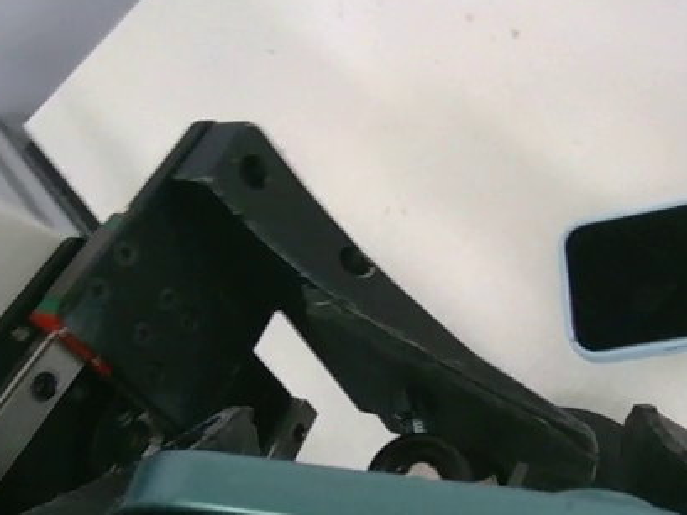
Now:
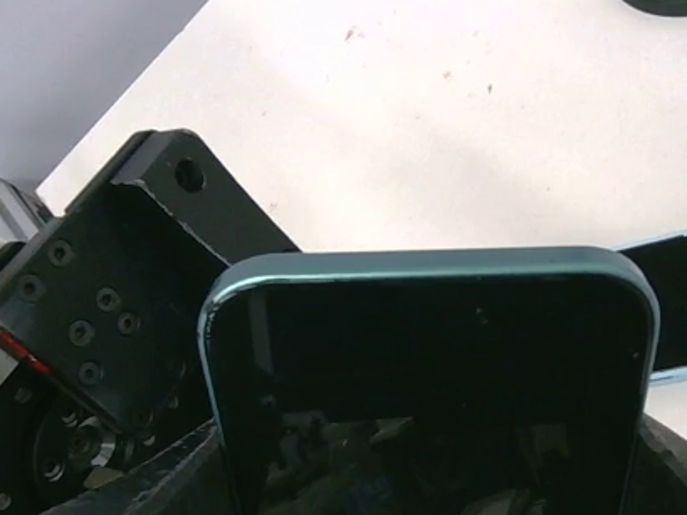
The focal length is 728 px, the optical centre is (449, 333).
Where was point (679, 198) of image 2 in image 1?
out of view
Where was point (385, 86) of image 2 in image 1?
[402, 27]
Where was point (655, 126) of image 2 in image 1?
out of view
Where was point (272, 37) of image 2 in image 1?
out of view
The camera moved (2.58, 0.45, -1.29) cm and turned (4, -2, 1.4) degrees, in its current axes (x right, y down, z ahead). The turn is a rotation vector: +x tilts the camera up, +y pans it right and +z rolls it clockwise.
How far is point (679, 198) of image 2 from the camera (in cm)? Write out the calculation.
In image 1: out of view, so can't triangulate
Depth ≈ 39.1 cm
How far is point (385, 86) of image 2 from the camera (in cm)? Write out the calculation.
In image 1: (402, 27)
Lens distortion: small
Without the rotation = (402, 27) rotated by (-4, 2, -1.4) degrees = (422, 87)
Shift in x = 422 - 385 = 37 px
Pixels from centre = 422 - 449 = -27 px
Depth = (focal length · move right - pixels from centre · move ahead) / shift = (728 · 2.58 - (-27) · (-1.29)) / 37 = (1878.24 - 34.83) / 37 = 1843.41 / 37 = 49.8 cm
